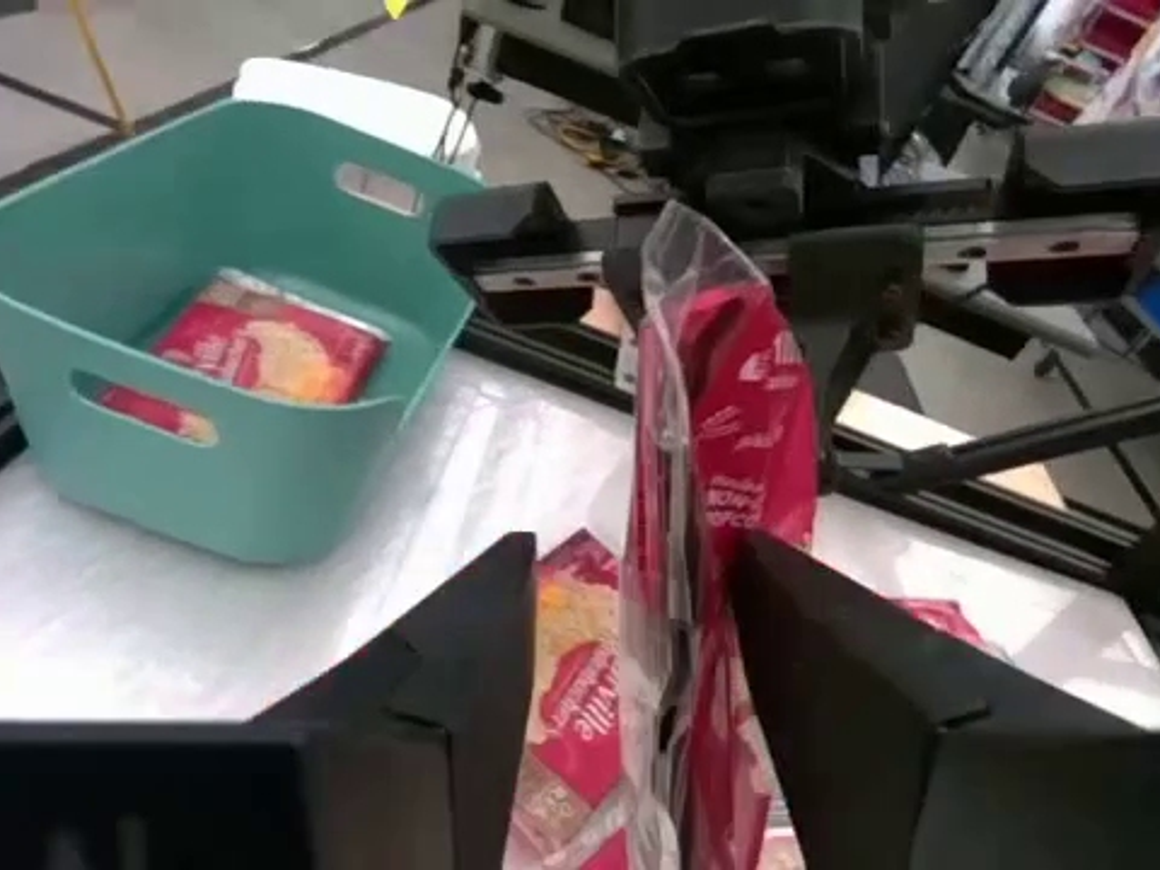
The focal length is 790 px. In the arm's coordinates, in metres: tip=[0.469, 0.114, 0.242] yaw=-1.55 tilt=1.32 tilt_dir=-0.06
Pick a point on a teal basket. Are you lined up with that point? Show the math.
Teal basket: pixel (223, 315)
Where the gripper would land if lowered vertically: (639, 579)
Error right in the image ~ -0.163 m
Error up in the image ~ 0.328 m
Image right, in the arm's axes = (cos(yaw), sin(yaw)) = (cos(-1.55), sin(-1.55)) = (0.021, -1.000)
Image up, in the arm's axes = (-sin(yaw), cos(yaw)) = (1.000, 0.021)
Move = error right * image right + error up * image up = -0.163 * (0.021, -1.000) + 0.328 * (1.000, 0.021) = (0.325, 0.170) m
Target = tip + move = (0.469, 0.114) + (0.325, 0.170) = (0.794, 0.284) m
Distance to move = sqrt(0.325**2 + 0.170**2) = 0.367 m
Lined up (within 0.02 m)? 0.367 >= 0.02, so no
